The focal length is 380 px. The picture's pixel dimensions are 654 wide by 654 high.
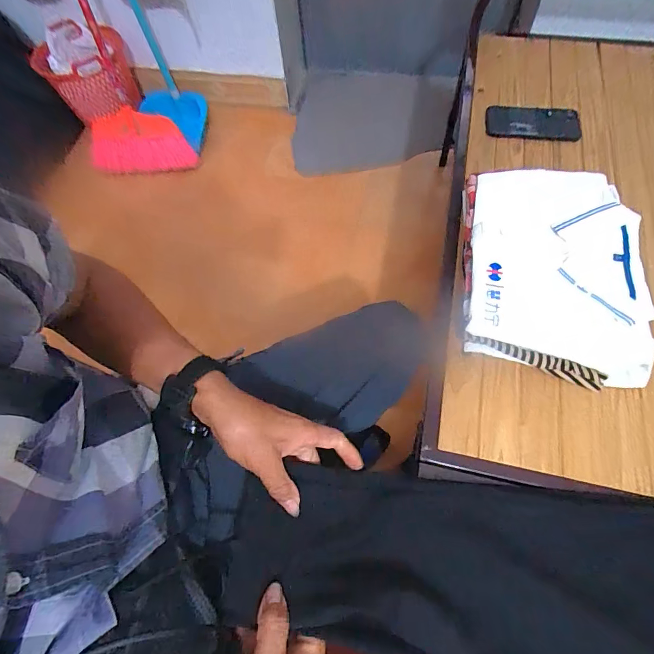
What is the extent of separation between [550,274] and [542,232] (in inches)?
3.08

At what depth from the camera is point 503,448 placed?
48.2 cm

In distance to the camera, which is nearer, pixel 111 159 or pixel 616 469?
pixel 616 469

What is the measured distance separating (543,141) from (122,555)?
86.8 centimetres

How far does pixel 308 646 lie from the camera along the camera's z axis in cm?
31.7

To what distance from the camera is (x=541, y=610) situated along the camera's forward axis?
39.4 centimetres

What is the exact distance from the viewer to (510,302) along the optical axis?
1.644ft

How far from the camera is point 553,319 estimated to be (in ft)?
1.620

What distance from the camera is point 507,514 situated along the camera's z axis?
43.5 centimetres

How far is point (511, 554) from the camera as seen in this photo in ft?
1.368

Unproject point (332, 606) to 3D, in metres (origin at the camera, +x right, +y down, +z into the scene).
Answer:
(0.005, 0.250, 0.343)

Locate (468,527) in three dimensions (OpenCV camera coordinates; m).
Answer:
(0.158, 0.224, 0.427)

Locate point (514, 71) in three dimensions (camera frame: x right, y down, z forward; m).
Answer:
(0.399, -0.544, 0.814)

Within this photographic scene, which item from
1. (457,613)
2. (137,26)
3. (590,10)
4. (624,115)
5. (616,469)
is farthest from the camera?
(137,26)

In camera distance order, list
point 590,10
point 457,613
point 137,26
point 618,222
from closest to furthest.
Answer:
1. point 457,613
2. point 618,222
3. point 590,10
4. point 137,26

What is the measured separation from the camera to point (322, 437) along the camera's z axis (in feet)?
1.271

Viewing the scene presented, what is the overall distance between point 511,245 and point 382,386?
0.863 ft

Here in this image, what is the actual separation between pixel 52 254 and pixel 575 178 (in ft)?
2.293

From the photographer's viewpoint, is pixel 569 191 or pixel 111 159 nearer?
pixel 569 191

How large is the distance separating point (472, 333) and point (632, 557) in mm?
291

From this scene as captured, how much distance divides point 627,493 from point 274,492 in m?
0.415

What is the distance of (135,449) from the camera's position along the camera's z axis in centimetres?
35.4

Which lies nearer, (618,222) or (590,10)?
(618,222)
